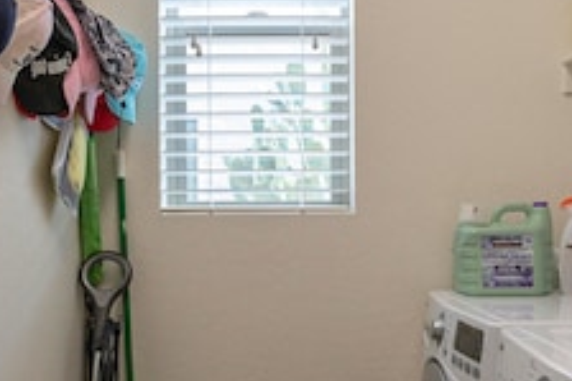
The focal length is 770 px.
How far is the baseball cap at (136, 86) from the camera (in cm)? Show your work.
Edges: (135, 35), (119, 120)
True size ≈ 23.2 cm
Size in pixels = √((135 − 119)² + (120 − 35)²) = 86 px
Depth = focal length × true size ÷ size in pixels = 770 × 23.2 ÷ 86 = 207.7 cm
